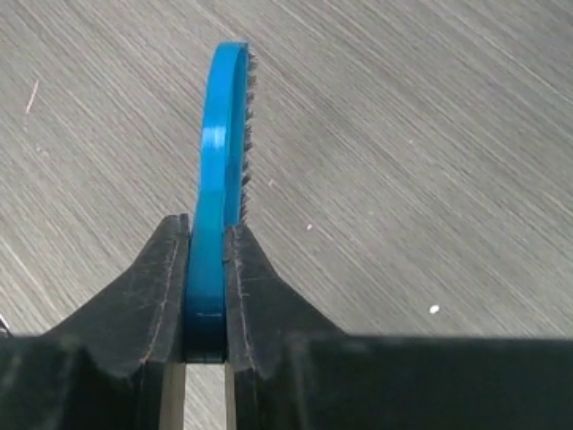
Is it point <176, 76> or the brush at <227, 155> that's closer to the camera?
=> The brush at <227, 155>
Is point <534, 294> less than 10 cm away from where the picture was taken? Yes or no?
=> No
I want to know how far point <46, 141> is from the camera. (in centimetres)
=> Approximately 38.1 cm
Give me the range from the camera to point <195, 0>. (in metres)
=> Approximately 0.397 m
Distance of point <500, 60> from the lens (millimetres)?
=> Approximately 378 mm
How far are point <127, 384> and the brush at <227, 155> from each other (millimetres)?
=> Approximately 118 mm
